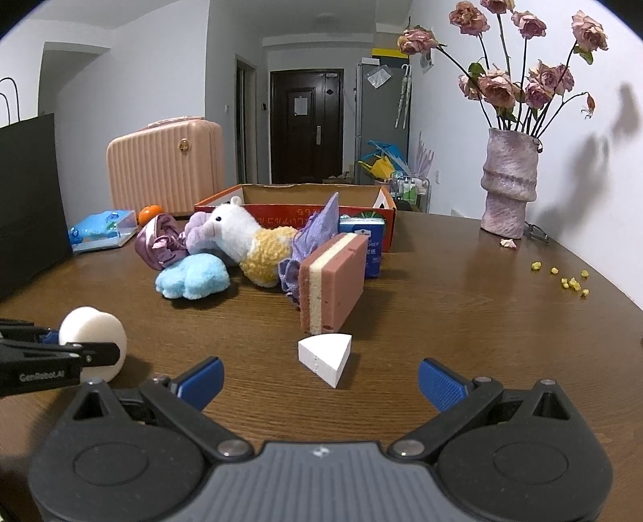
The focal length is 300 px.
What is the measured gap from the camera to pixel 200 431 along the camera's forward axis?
0.198ft

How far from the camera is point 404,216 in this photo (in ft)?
2.197

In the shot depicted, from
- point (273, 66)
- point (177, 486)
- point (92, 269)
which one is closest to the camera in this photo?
point (177, 486)

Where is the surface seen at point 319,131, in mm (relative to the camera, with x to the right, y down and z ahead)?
(-44, -2559, 4338)

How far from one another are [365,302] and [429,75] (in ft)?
7.567

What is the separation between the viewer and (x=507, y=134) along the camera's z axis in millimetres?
474

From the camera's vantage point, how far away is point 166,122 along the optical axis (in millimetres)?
606

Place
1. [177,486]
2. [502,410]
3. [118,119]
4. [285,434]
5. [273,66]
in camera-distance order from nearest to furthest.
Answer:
[177,486] < [502,410] < [285,434] < [118,119] < [273,66]

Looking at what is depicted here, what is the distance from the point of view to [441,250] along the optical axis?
0.478 meters

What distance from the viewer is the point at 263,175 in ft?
14.353

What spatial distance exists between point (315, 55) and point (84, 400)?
17.006ft

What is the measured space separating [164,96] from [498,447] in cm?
337.3

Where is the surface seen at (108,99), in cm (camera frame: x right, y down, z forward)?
(-241.7, -215.2, 219.4)

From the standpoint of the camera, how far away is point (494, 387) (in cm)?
7.9

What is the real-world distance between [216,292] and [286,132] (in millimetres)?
4820

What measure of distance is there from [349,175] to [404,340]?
461.9cm

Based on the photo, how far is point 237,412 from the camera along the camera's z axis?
0.195 meters

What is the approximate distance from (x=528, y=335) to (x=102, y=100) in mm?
4027

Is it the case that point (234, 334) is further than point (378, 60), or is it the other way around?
point (378, 60)

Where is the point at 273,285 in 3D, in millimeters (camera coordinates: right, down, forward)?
(-57, -6, 351)

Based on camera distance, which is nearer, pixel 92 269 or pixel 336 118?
pixel 92 269

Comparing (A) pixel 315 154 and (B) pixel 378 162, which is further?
(A) pixel 315 154

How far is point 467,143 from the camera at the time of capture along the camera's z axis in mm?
1251
